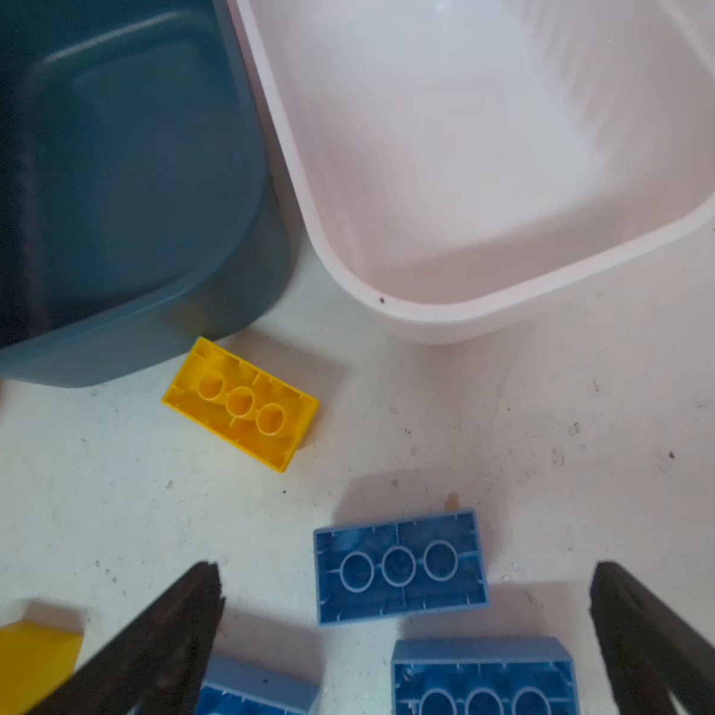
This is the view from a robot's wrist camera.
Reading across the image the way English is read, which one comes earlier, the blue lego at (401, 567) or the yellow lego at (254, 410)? The yellow lego
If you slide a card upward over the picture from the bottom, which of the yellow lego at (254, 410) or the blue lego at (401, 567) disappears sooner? The blue lego
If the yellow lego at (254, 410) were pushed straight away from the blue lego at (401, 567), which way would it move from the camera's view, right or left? Left
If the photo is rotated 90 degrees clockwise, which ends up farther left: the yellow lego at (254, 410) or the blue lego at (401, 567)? The blue lego
